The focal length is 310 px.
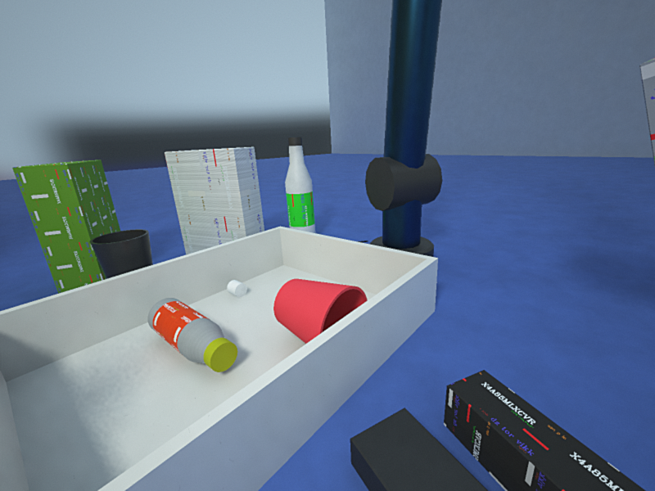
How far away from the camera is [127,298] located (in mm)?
396

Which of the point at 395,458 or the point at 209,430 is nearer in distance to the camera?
the point at 209,430

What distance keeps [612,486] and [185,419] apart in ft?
0.954

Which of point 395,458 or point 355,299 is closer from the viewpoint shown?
point 395,458

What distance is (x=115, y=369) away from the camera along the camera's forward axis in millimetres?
332

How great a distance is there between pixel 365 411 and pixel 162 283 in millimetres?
315

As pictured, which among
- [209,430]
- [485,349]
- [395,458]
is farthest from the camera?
[485,349]

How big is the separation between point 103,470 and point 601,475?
0.320m

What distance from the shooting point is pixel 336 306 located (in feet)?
1.200

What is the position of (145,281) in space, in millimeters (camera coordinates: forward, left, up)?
(409, 238, -47)

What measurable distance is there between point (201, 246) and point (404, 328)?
0.434m

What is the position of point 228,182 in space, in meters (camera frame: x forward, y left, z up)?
(0.537, 0.170, 0.109)

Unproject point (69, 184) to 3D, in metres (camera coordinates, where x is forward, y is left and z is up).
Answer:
(0.455, 0.376, 0.089)

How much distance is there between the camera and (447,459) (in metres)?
0.197

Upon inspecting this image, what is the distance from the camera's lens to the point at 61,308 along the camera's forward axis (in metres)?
0.347

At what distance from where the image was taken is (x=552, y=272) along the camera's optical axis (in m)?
0.502

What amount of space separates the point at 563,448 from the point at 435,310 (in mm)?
231

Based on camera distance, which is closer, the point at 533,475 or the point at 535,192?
the point at 533,475

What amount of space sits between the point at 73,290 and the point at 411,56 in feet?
1.717

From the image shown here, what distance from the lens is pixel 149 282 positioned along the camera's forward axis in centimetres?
41.3

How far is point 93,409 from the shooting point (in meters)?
0.282

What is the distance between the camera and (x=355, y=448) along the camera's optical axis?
0.211m

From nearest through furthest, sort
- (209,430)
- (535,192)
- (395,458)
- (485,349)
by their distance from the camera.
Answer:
(209,430), (395,458), (485,349), (535,192)
